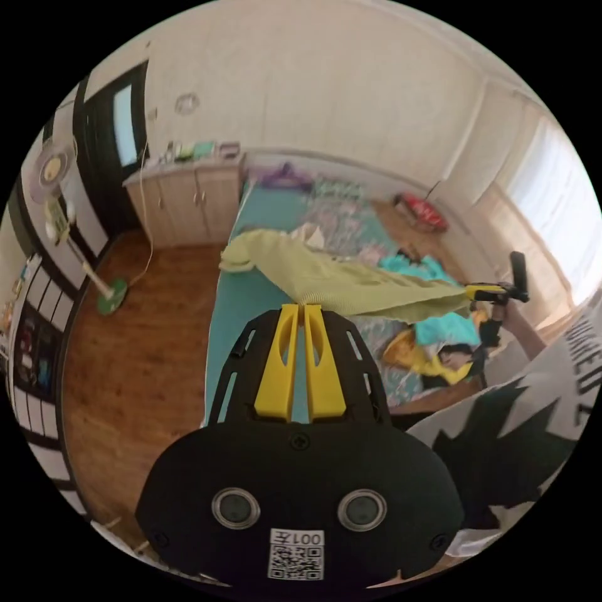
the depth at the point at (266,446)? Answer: 4.5cm
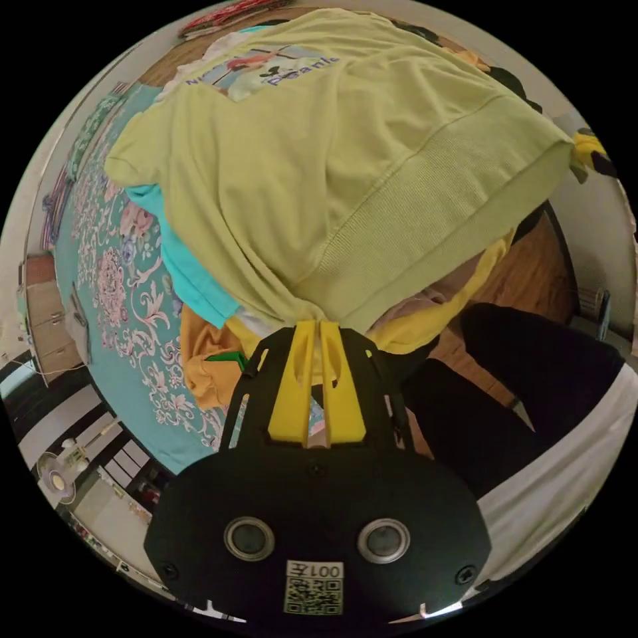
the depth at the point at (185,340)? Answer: 28.4cm
